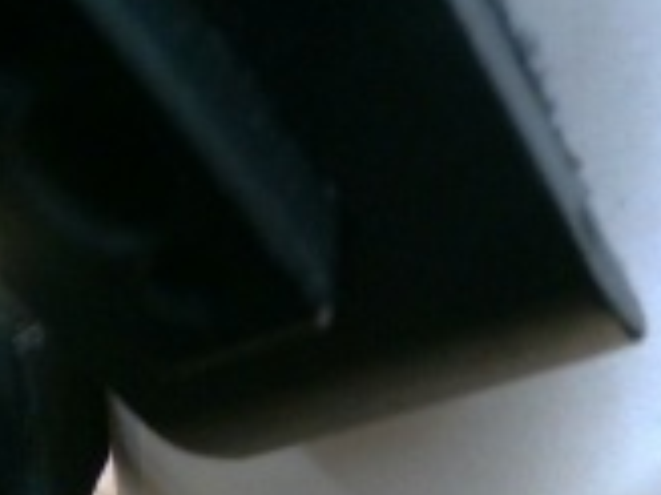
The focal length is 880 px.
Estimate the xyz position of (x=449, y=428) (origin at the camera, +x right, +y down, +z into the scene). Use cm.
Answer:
(0.8, 1.2, 6.0)

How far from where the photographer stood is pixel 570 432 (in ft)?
0.204

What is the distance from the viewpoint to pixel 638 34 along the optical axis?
1.72 inches

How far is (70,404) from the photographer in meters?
0.078

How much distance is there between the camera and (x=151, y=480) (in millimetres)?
75

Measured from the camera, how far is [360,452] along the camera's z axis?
61mm

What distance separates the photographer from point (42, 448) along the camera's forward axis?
72 mm

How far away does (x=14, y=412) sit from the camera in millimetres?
70

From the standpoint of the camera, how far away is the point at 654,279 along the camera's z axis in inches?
2.20

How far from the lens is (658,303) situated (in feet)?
0.188
